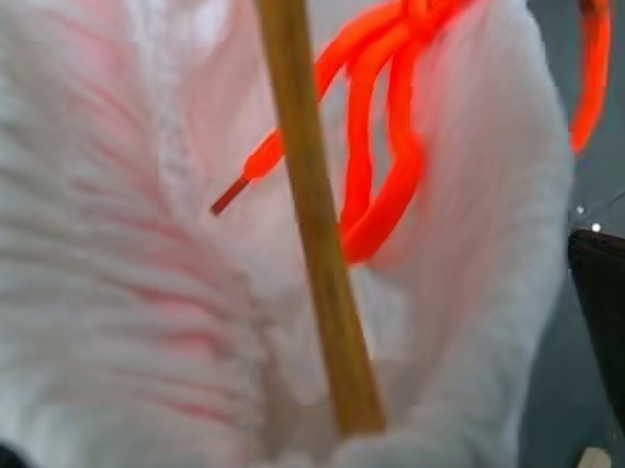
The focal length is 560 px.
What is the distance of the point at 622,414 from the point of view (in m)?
0.082

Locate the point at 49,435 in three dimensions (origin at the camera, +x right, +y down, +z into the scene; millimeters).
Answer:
(-29, 22, 64)

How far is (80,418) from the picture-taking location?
0.213 ft

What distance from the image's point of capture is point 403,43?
9.3 centimetres

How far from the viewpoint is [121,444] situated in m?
0.064

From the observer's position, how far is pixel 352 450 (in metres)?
0.066

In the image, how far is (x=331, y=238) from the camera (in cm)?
7.2

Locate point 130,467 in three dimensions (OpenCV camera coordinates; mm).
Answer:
(-19, 25, 62)

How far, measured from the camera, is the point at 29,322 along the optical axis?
2.93 inches

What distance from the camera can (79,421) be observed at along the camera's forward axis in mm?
65

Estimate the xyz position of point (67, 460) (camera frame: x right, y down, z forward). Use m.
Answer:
(-0.026, 0.024, 0.062)

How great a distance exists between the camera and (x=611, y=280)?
0.268ft
